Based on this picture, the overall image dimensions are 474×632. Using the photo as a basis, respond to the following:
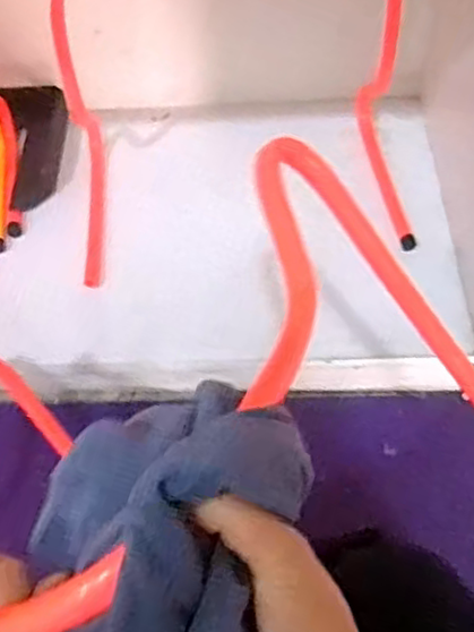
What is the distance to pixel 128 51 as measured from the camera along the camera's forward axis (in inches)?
48.52

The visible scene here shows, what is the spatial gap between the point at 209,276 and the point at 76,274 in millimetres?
197

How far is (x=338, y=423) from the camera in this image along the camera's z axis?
1.052m

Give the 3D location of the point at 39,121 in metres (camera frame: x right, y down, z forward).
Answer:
(-0.344, -0.336, 1.314)

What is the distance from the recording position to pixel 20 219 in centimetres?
118.7

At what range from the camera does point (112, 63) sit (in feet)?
4.073

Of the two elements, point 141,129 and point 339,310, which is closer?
point 339,310

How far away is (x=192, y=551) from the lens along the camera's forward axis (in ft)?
1.092

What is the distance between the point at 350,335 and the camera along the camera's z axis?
1.038 m

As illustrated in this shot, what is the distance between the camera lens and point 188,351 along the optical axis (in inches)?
40.32

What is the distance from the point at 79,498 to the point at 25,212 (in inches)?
35.27

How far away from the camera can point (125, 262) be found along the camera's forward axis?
3.726 feet

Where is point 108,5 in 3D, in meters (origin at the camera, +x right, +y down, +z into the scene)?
(-0.195, -0.470, 1.148)

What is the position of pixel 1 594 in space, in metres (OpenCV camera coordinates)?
(-0.120, 0.141, 0.384)

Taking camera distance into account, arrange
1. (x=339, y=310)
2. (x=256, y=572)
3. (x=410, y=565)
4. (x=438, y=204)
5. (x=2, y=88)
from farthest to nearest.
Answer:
(x=2, y=88) > (x=438, y=204) > (x=339, y=310) > (x=410, y=565) > (x=256, y=572)

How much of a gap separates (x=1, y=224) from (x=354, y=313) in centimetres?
56.1

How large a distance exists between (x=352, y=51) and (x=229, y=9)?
0.725ft

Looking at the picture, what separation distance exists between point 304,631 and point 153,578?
70mm

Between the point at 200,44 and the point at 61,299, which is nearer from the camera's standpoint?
the point at 61,299

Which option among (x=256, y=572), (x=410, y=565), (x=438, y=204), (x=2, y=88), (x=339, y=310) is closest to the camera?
(x=256, y=572)

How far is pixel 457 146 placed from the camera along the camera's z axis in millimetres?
1096

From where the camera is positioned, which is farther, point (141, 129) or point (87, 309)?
point (141, 129)

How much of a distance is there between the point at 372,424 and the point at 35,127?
760 mm
